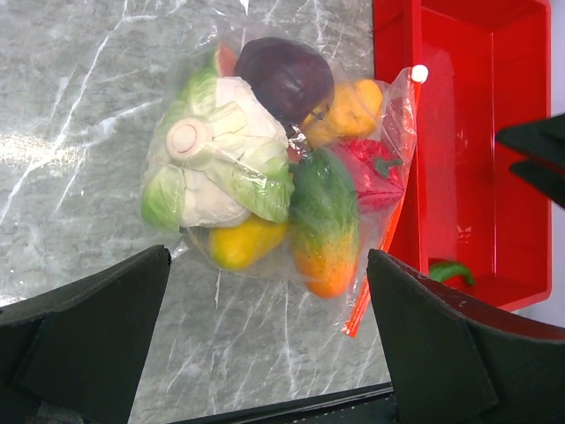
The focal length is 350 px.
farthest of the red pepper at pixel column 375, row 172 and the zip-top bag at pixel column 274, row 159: red pepper
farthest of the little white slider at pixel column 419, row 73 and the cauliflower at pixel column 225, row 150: little white slider
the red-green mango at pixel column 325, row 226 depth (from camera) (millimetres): 256
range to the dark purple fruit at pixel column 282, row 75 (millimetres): 269
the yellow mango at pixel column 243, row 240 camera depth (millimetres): 271
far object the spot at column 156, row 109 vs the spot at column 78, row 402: spot at column 156, row 109
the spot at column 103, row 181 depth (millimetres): 289
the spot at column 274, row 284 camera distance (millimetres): 369
